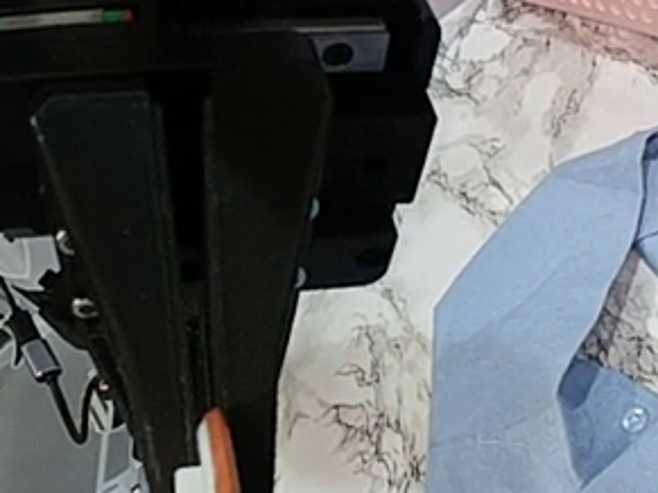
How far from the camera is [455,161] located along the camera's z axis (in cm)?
52.5

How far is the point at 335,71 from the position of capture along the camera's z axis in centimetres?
14.7

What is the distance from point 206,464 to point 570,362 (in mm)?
289

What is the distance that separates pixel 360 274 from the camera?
0.177 meters

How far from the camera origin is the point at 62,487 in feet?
1.987

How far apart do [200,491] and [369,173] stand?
8.5 centimetres

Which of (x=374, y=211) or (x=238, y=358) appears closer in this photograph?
(x=238, y=358)

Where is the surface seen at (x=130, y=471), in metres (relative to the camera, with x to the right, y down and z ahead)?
(-0.148, 0.174, 0.561)

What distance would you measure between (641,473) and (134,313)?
0.233 m

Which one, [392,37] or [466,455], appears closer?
[392,37]

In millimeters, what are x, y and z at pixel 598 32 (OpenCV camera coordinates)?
(190, -143, 501)

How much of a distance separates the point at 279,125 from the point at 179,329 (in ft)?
0.120

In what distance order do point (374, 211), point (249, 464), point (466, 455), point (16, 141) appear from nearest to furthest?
point (249, 464), point (16, 141), point (374, 211), point (466, 455)

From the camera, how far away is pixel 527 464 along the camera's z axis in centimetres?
33.7

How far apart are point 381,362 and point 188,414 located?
0.357 m

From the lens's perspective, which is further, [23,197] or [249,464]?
[23,197]

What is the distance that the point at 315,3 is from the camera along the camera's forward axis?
14.1 cm

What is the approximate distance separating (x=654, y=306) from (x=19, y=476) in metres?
0.569

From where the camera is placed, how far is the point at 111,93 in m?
0.119

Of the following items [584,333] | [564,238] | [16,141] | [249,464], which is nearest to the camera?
[249,464]

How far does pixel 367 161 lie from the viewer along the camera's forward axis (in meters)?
0.159

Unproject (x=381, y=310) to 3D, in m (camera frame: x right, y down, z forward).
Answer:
(0.033, 0.040, 0.484)

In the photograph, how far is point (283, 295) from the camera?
0.371 feet
